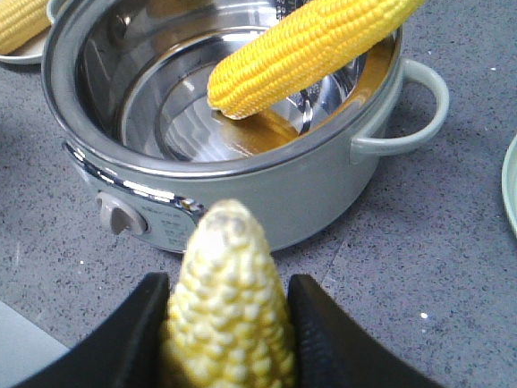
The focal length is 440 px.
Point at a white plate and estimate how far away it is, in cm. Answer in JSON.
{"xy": [29, 54], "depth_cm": 50.6}
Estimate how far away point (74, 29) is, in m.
0.325
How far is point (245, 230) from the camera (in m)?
0.088
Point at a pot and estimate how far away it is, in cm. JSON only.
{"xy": [128, 62], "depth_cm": 37.8}
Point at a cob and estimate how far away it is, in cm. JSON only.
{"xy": [333, 29], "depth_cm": 26.2}
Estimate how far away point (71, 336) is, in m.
0.342
